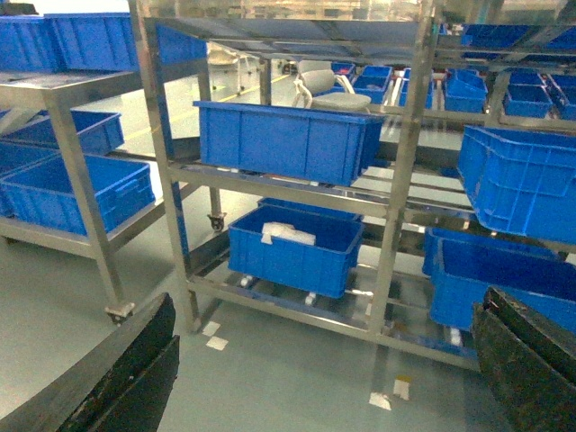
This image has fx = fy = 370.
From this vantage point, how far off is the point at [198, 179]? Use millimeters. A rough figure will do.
1011 mm
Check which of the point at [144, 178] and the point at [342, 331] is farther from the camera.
the point at [144, 178]
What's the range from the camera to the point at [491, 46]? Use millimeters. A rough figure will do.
855 mm
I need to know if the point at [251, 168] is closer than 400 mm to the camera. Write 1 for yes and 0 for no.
0
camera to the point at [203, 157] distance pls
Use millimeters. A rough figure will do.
1043 mm
